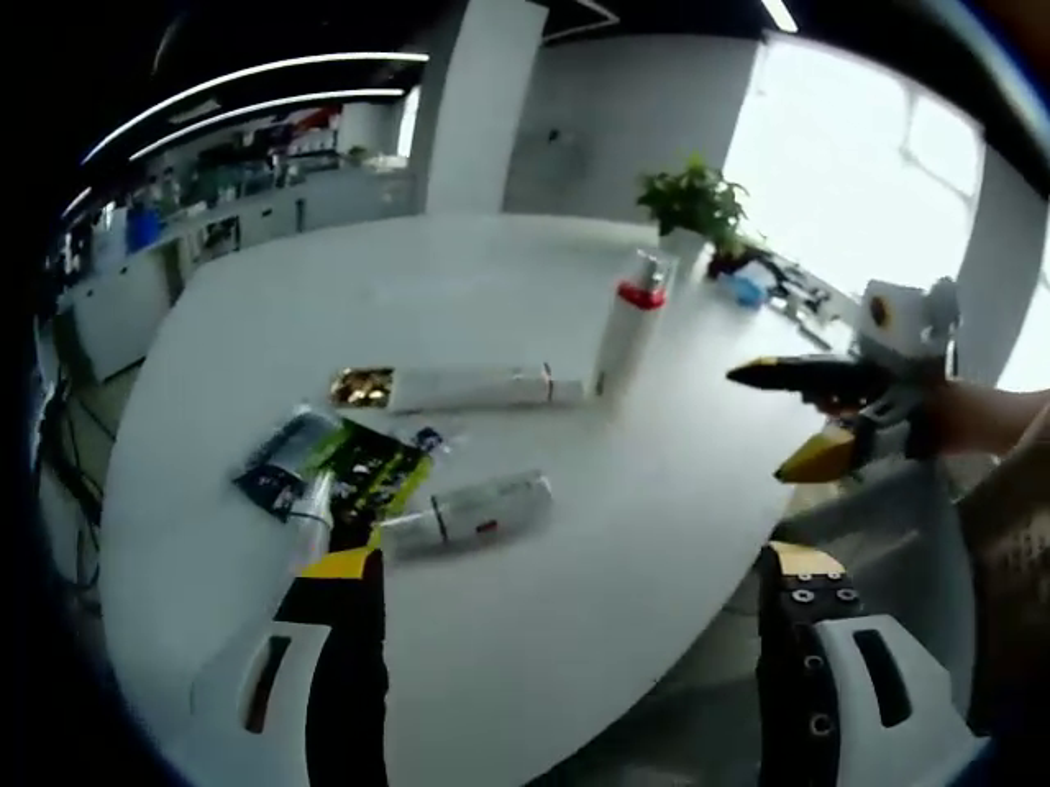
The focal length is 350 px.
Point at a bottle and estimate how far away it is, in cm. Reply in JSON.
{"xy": [640, 299], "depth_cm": 28.4}
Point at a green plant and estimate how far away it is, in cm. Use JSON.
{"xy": [694, 197], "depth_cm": 80.9}
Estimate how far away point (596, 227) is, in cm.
123.1
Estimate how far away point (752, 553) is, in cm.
24.9
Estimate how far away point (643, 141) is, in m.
2.073
